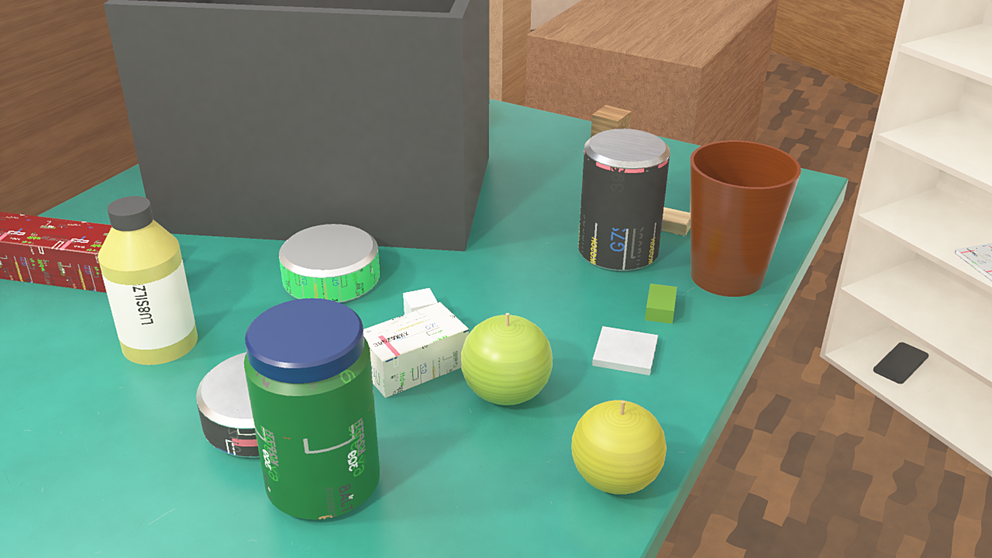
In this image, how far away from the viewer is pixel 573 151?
42.32 inches

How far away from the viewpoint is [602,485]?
0.618 m

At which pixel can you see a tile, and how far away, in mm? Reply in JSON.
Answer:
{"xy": [625, 350], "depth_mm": 760}

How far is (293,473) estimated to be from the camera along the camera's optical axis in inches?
23.28

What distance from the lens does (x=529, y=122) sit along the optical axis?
3.737 feet

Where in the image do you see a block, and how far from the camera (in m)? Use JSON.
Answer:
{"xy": [660, 303], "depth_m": 0.804}

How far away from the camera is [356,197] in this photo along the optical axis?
2.874ft

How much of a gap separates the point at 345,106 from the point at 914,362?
175.7cm

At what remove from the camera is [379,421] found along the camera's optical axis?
69.9cm

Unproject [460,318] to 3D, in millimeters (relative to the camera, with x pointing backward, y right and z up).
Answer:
(-807, -29, -33)

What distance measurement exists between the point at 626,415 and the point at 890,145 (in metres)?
1.491

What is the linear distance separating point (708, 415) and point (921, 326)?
147.7cm

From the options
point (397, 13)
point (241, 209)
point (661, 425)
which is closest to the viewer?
point (661, 425)

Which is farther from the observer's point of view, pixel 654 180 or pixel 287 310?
pixel 654 180

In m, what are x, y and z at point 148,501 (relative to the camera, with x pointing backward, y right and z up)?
(-0.632, -0.228, -0.146)

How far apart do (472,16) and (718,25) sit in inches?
73.63

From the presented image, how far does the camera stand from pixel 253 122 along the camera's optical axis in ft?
2.775

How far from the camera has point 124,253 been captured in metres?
0.704
